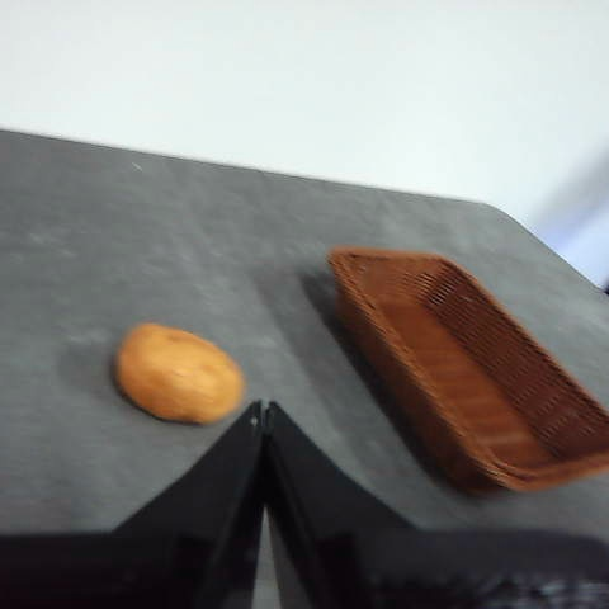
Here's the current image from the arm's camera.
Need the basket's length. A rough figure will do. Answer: About 11 in.
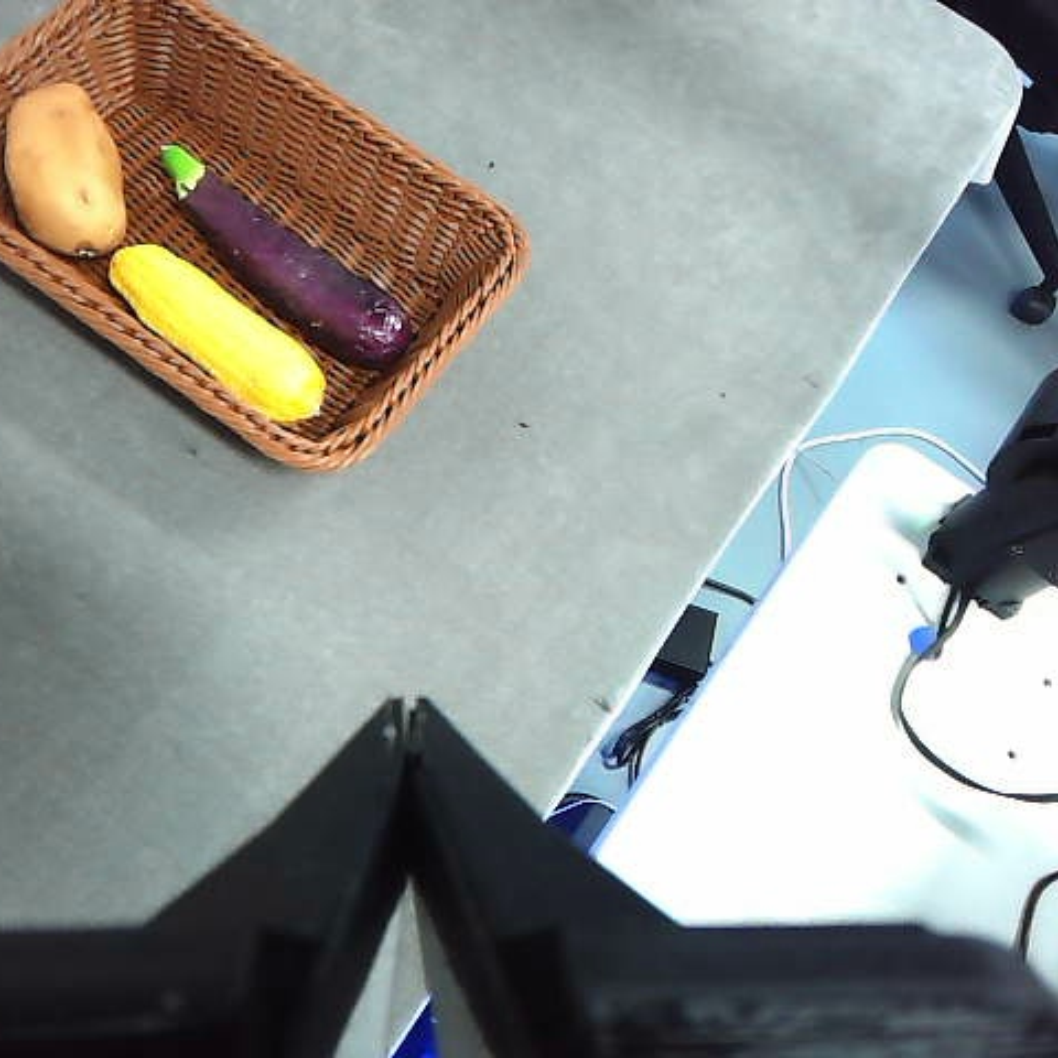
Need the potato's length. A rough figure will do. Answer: About 4 in.
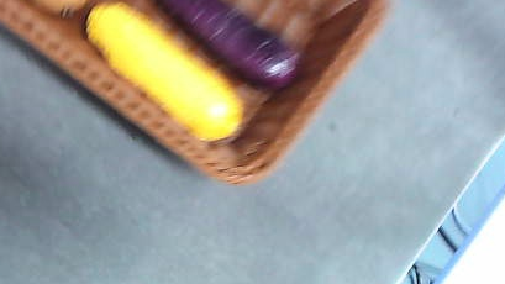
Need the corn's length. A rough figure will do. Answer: About 6 in.
